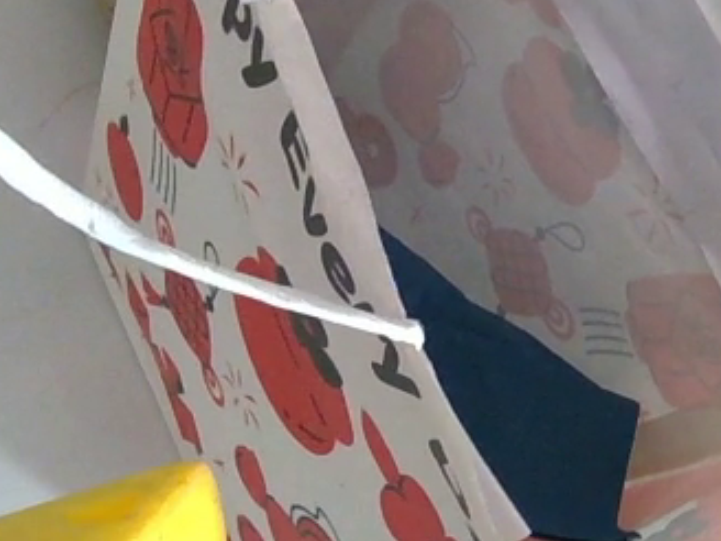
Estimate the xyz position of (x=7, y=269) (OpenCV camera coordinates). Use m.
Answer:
(-0.152, -0.002, 0.396)

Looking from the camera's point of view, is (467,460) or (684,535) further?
(684,535)

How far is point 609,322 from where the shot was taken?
29.6 cm

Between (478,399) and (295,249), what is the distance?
0.10m

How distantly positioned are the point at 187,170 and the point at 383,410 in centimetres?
10.1

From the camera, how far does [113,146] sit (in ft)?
1.04

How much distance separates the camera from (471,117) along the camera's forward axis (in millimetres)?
323

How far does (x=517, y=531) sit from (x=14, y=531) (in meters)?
0.10

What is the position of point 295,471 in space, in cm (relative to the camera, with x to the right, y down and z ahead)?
(-1.8, 5.6, 25.6)

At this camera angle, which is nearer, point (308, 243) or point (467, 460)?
point (467, 460)

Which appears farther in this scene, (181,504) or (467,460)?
(467,460)

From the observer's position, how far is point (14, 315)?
390mm

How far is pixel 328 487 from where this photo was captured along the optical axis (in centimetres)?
23.7

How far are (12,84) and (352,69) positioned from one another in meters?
0.17

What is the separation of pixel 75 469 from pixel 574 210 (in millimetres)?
230

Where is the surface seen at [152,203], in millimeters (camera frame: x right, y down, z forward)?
(-66, -22, 287)

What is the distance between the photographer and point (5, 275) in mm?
394

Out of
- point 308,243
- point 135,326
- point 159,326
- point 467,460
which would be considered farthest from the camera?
point 135,326

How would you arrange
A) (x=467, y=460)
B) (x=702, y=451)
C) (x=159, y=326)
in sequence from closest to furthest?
(x=467, y=460), (x=702, y=451), (x=159, y=326)

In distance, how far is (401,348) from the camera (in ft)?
0.55

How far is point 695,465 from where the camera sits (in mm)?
262

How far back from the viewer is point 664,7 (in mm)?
234
